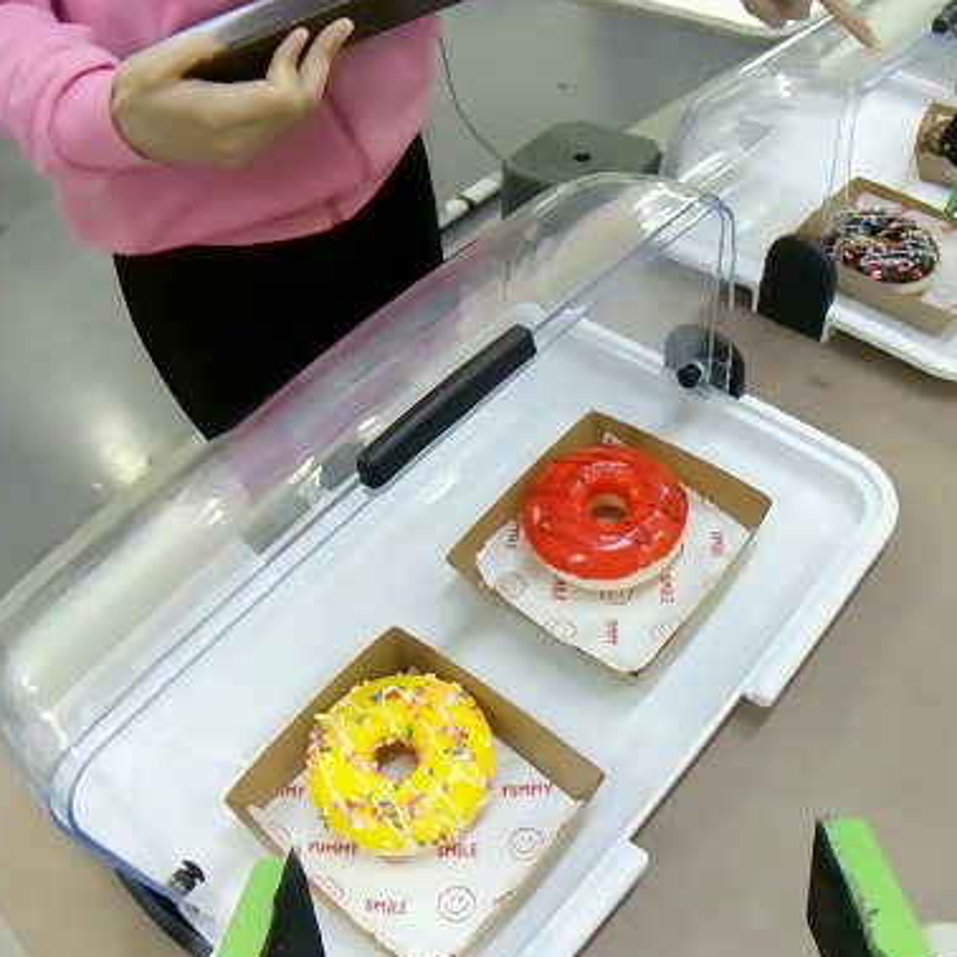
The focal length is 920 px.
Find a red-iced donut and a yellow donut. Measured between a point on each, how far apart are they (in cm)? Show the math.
Red-iced donut: pixel (606, 507), depth ≈ 51.9 cm
Yellow donut: pixel (426, 715), depth ≈ 44.3 cm
Difference across the image ≈ 14.2 cm
Depth difference = 51.9 − 44.3 = 7.6 cm
Total distance = √(difference across the image² + depth difference²) = √(14.2² + 7.6²) = 16.1 cm
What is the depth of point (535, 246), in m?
0.41
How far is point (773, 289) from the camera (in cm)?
62.6
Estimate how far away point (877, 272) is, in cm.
61.9
